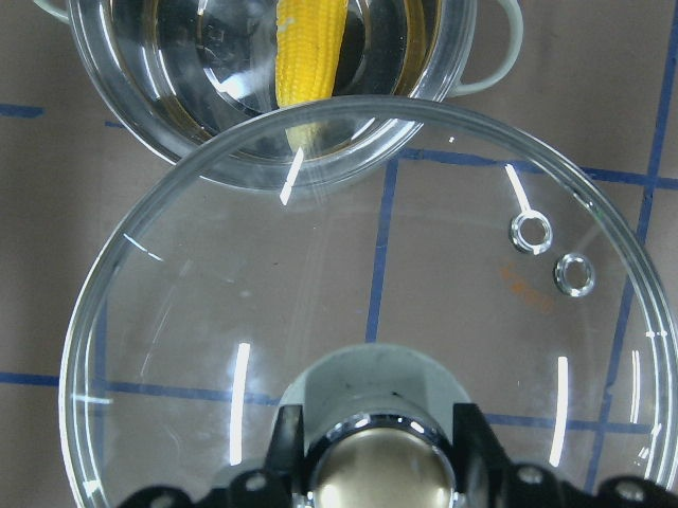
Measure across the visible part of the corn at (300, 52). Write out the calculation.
Physical span ≈ 4.1 cm
Edge pixels: (278, 52), (339, 53)
Span in the image = √((339 - 278)² + (53 - 52)²) = 61 px
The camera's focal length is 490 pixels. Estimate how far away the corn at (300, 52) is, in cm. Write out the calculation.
Distance from the camera = focal length · physical span / span in the image = 490 · 4.1 / 61 = 32.9 cm
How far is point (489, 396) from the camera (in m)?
0.462
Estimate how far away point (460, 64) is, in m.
0.300
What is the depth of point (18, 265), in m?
0.432
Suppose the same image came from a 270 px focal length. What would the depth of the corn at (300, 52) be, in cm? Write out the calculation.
Distance from the camera = focal length · physical span / span in the image = 270 · 4.1 / 61 = 18.1 cm
